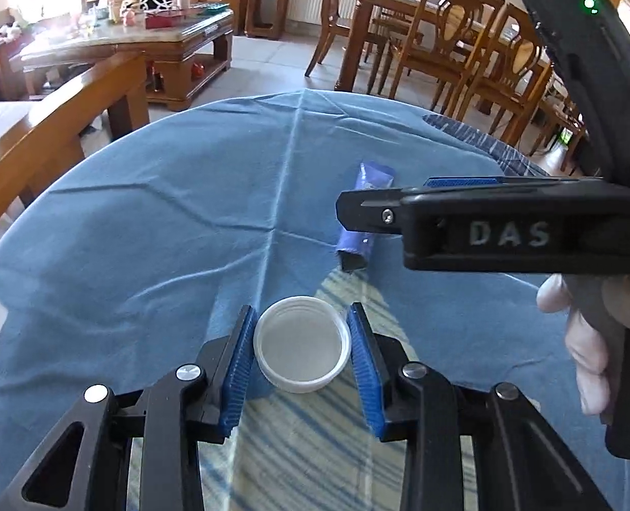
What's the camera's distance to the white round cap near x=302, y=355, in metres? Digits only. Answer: 0.114
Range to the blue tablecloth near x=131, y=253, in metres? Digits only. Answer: 0.131
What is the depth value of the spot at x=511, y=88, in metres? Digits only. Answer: 1.494
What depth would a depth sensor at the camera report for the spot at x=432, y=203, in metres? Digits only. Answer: 0.077
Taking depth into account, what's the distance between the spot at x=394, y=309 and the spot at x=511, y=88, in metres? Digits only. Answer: 2.103
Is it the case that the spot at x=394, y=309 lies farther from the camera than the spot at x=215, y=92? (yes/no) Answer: No.
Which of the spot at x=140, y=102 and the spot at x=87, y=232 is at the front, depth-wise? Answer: spot at x=87, y=232
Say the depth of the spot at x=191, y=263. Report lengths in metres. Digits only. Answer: 0.138
